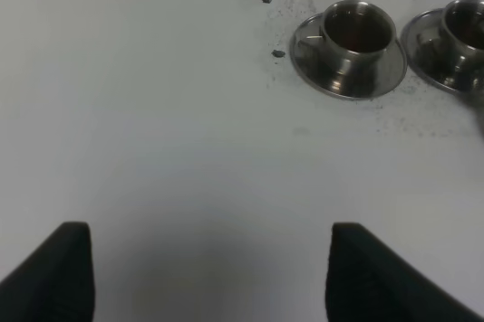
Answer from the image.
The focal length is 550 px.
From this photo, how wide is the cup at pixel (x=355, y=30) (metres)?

0.056

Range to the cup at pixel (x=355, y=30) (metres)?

0.447

